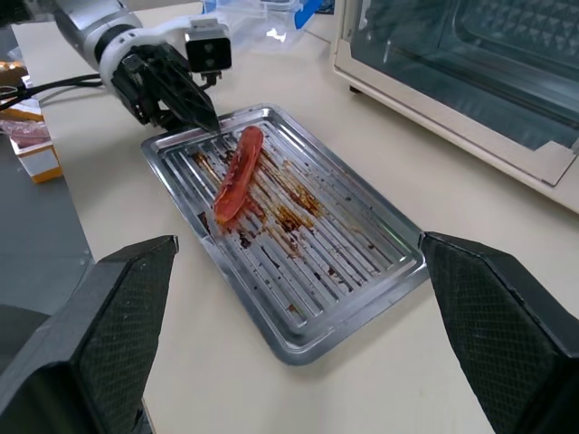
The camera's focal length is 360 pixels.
Which of the tray at pixel (318, 255) or the sausage would need the larger backdrop to be photographed in full? The tray.
If I'm setting the sausage down, will it need less room than the tray at pixel (318, 255)? Yes.
